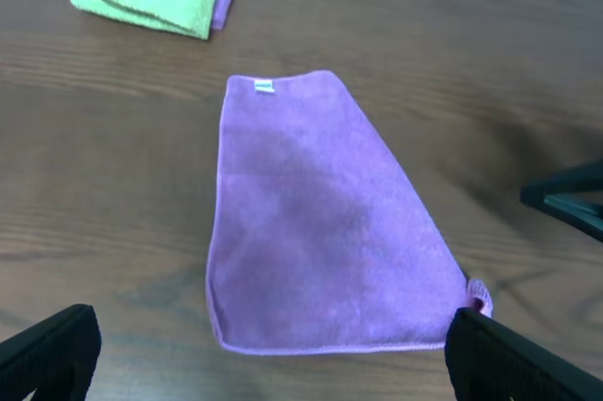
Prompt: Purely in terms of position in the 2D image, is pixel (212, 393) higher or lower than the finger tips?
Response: Lower

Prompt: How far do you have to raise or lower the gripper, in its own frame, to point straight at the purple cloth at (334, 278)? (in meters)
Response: Down 0.154 m

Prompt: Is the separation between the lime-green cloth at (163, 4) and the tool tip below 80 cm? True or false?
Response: True

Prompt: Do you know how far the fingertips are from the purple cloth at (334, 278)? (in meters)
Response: 0.266 m

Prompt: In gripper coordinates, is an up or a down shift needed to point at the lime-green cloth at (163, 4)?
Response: Up

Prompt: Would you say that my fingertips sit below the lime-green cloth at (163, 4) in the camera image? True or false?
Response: True

